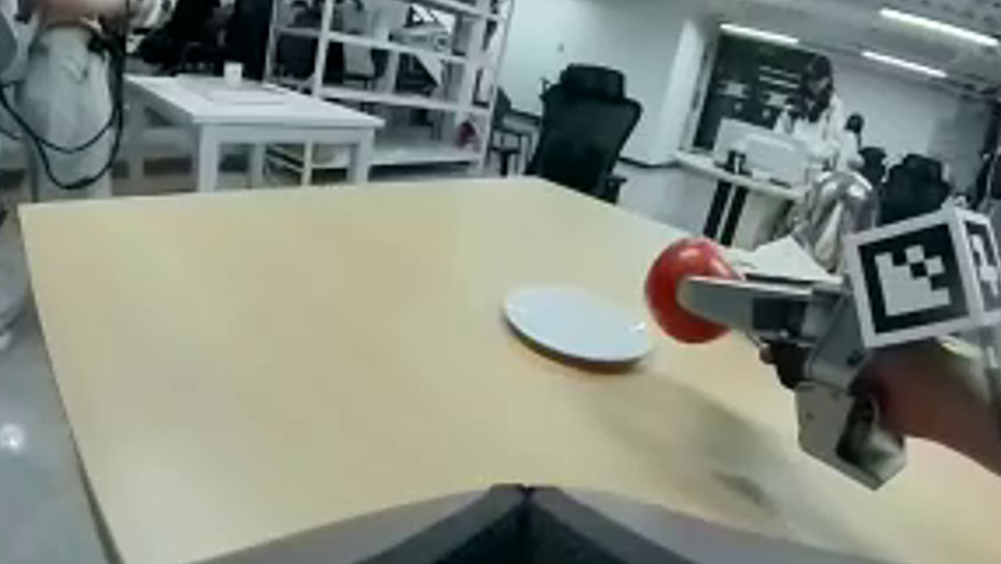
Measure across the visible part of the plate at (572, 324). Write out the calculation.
Actual size ~ 14.7 cm
Edges: (505, 301), (647, 349)
Size in the image = sqrt((647 - 505)**2 + (349 - 301)**2) = 150 px
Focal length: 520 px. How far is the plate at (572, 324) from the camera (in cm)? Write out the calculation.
Distance from the camera = focal length * actual size / size in the image = 520 * 14.7 / 150 = 51.0 cm
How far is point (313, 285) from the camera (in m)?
0.482
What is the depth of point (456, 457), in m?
0.313
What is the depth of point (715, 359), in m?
0.515
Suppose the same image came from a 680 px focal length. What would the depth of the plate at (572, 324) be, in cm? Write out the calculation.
Distance from the camera = focal length * actual size / size in the image = 680 * 14.7 / 150 = 66.6 cm
